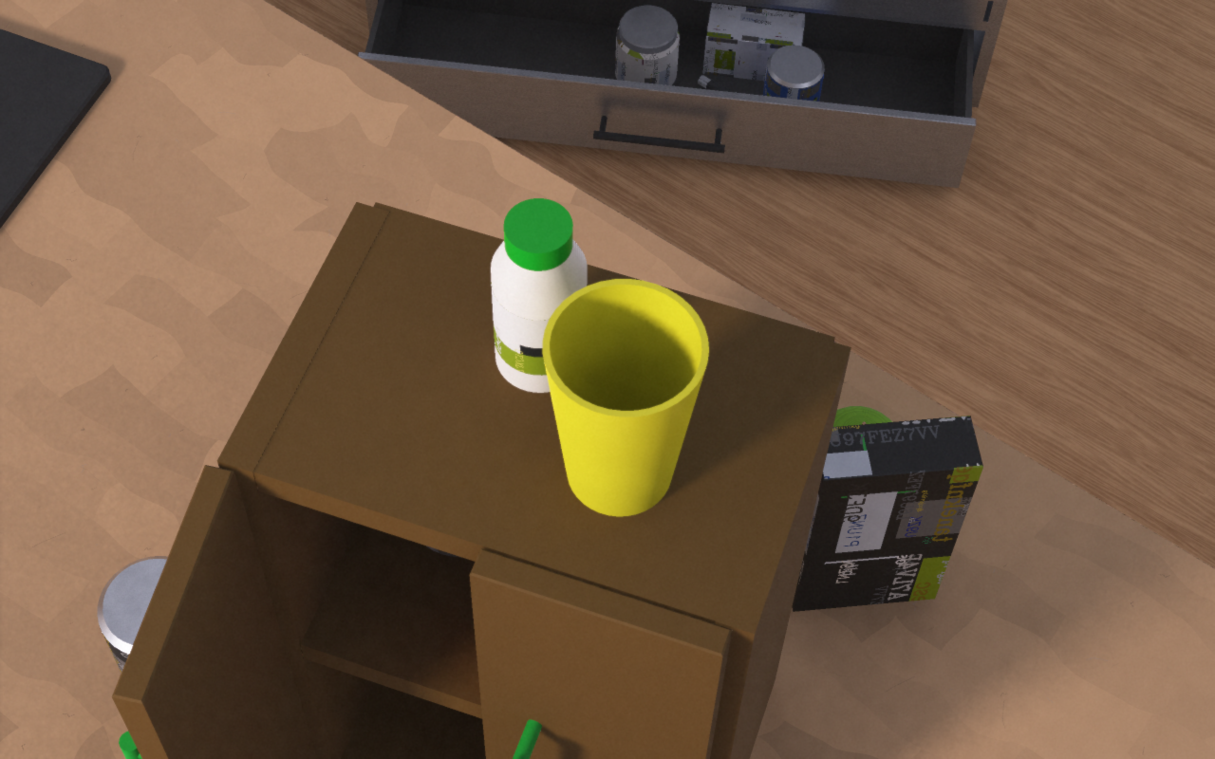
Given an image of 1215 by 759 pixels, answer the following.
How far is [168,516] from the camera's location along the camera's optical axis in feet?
4.237

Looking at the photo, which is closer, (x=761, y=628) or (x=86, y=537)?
(x=761, y=628)

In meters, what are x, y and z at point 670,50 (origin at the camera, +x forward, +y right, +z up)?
(2.487, 0.083, 0.431)

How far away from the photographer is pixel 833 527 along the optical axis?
1.165m

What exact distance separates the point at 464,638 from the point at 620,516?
203 millimetres

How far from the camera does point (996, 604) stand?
4.159ft

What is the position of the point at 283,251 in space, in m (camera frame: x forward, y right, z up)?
(1.415, -0.241, 0.095)

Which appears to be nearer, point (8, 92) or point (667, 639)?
point (667, 639)

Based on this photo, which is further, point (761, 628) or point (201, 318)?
point (201, 318)

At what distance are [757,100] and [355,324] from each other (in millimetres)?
1538

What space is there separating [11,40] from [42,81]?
0.172 ft

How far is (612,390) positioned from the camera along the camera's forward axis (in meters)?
0.858

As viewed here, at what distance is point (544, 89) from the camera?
2412 millimetres

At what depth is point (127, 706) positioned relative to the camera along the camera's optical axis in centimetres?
81.2

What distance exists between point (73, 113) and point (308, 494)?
711mm

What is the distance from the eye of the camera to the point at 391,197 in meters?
1.445

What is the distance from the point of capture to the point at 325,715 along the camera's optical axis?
1115 mm

